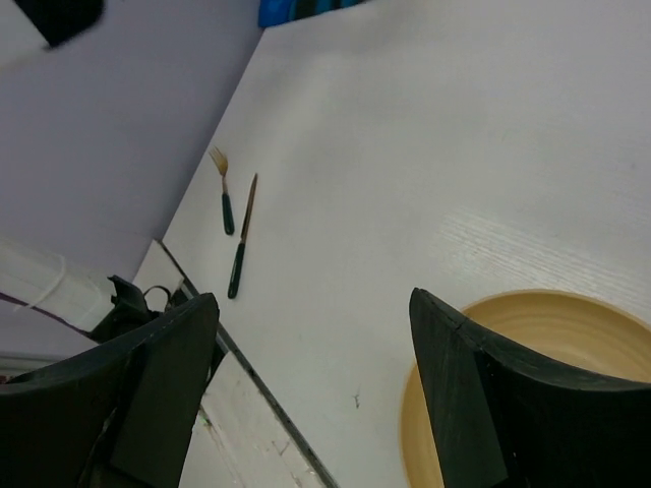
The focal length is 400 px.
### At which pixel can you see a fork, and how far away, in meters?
222,194, 0.675 m

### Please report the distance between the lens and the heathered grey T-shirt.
I'd need a view that shows the heathered grey T-shirt, and this one doesn't.

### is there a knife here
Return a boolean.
true

